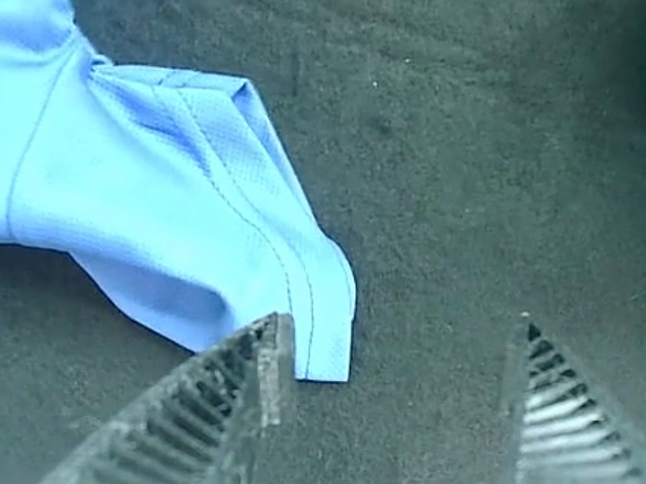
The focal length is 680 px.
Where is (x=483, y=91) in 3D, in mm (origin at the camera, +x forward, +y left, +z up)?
(210, -49, 46)

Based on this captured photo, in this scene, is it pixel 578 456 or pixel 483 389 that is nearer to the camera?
pixel 578 456

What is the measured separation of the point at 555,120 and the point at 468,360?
0.261 feet

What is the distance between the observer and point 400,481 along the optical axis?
214 mm

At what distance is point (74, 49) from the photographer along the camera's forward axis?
0.609ft

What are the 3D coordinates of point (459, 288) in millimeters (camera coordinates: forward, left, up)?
(212, -42, -14)

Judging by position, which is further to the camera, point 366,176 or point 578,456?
point 366,176

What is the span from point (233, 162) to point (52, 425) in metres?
0.10

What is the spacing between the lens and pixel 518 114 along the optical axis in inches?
8.28

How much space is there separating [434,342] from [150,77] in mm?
115

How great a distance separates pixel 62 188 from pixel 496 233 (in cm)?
12.7

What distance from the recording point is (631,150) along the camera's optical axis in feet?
0.69

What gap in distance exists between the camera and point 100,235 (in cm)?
18.4

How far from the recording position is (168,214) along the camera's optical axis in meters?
0.19

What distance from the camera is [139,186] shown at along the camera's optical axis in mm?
188

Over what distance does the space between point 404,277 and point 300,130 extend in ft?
0.18

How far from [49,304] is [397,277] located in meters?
0.11

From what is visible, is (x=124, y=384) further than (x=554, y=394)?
Yes

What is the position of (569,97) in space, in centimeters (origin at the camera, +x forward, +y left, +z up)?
(21.0, -7.6, 4.5)

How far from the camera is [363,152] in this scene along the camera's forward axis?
208mm

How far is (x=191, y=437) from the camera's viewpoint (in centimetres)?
10.1
